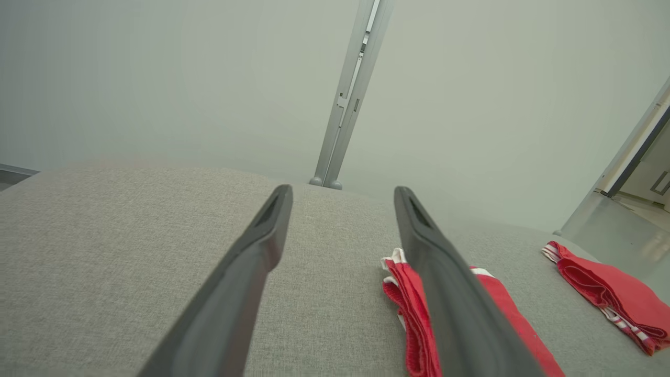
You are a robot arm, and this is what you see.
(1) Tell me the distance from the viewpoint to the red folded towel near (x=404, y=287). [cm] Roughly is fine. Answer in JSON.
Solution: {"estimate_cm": 24}
